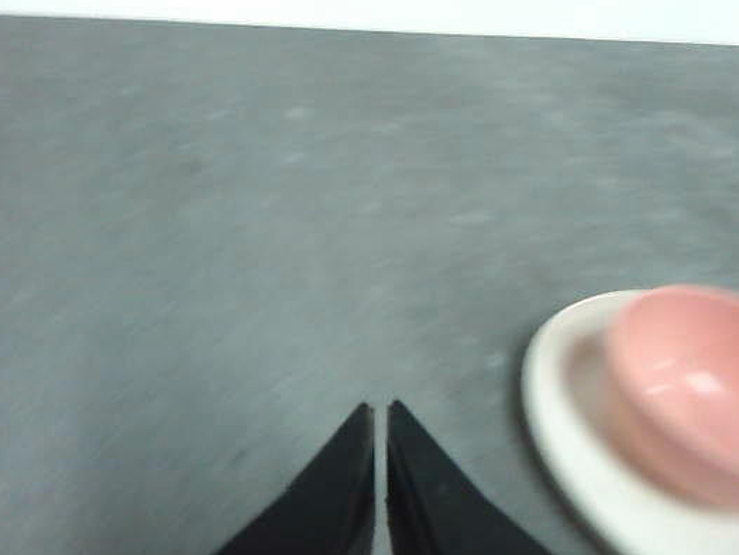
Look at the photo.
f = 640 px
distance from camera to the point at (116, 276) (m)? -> Somewhere near 0.365 m.
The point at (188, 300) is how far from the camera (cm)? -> Its depth is about 36.0 cm.
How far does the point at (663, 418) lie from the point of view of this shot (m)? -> The point at (663, 418) sits about 0.279 m away.
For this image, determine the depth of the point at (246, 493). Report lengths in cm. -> That's 27.7 cm.
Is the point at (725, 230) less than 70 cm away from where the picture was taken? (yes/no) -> Yes
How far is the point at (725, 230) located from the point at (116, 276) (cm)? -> About 44.8 cm, straight-line.
